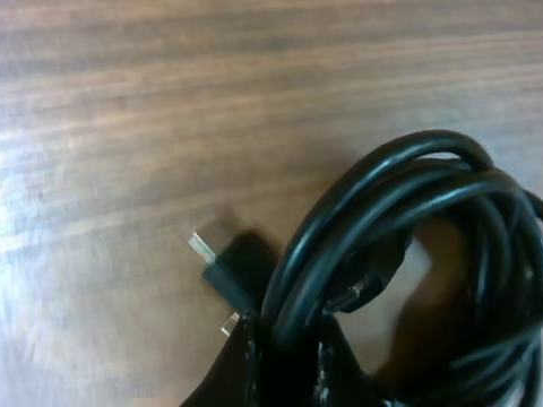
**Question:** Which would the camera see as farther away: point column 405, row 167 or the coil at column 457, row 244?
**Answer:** the coil at column 457, row 244

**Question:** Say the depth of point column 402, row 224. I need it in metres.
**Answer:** 0.10 metres

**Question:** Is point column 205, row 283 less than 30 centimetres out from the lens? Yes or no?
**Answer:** yes

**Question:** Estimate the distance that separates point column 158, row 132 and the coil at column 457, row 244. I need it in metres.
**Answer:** 0.12 metres

